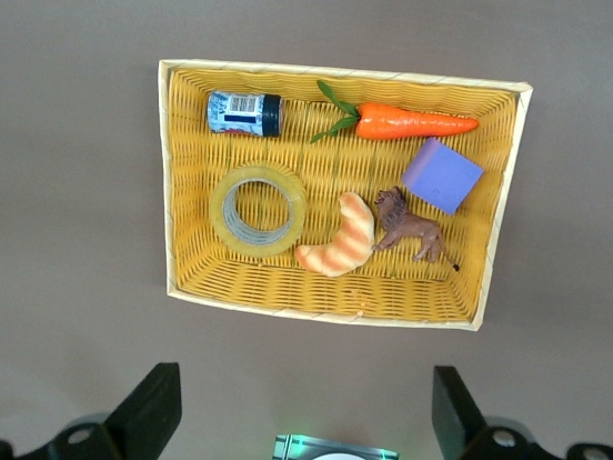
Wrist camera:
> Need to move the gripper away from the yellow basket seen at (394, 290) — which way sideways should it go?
left
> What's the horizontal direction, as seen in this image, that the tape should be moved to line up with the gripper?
right
